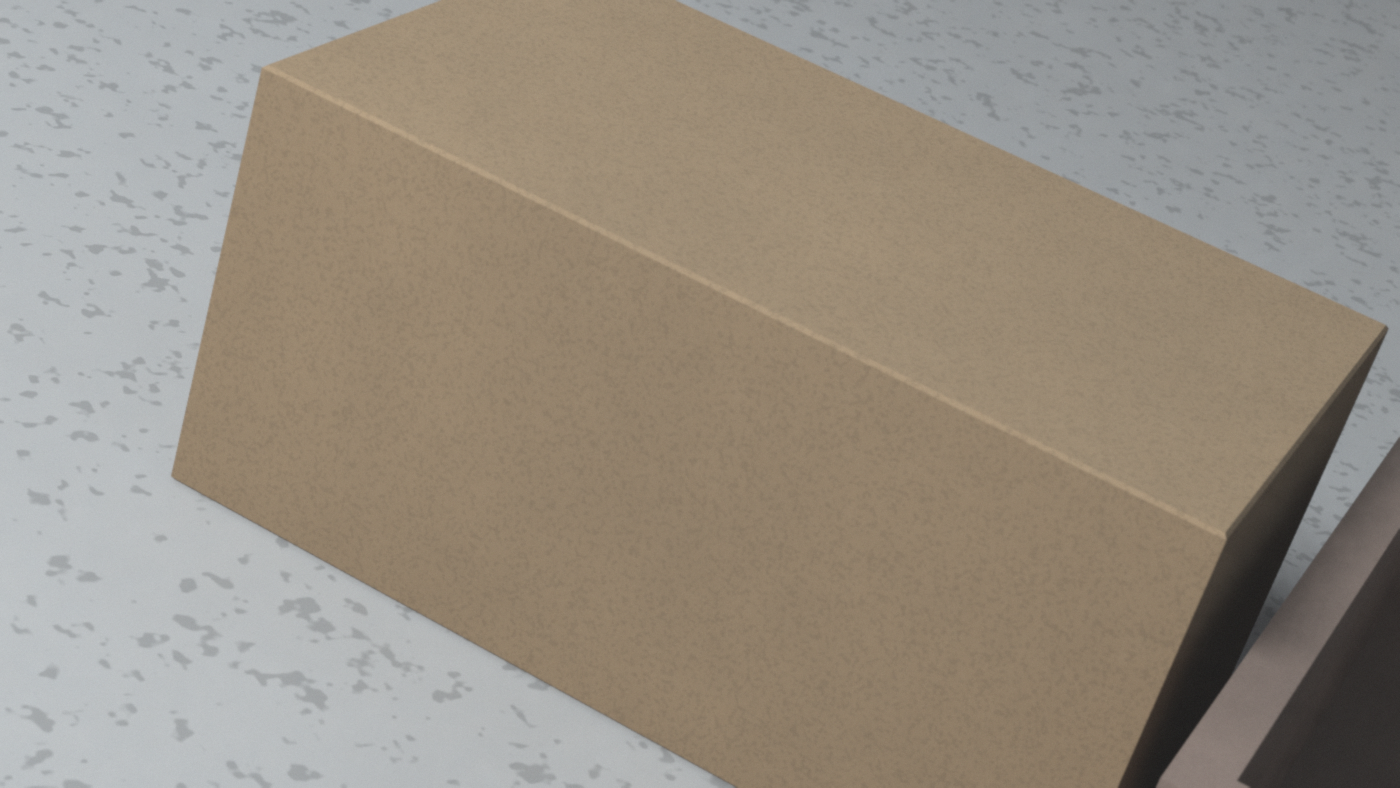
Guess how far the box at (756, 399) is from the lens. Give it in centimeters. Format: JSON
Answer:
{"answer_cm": 50.9}
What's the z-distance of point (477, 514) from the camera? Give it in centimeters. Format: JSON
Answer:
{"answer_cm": 54.6}
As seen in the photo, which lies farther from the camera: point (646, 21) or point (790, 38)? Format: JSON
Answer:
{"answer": "point (790, 38)"}
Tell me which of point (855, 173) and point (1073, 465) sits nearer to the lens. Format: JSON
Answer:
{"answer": "point (1073, 465)"}
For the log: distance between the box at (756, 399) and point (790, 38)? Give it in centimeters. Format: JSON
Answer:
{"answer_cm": 42.6}
